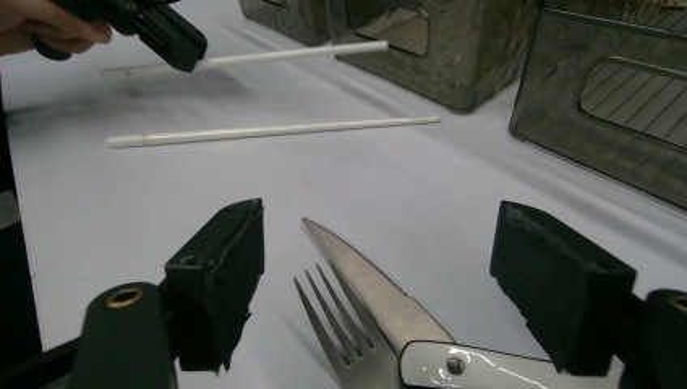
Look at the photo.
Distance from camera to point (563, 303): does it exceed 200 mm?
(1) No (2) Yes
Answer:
1
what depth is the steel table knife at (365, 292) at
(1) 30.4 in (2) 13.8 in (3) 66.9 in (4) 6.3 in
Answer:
4
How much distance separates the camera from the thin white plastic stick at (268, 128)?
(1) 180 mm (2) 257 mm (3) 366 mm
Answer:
2
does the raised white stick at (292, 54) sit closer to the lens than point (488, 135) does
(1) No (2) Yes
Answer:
1
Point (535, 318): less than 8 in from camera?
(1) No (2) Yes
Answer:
2
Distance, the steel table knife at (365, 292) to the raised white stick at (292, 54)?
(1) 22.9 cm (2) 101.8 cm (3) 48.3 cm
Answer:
1
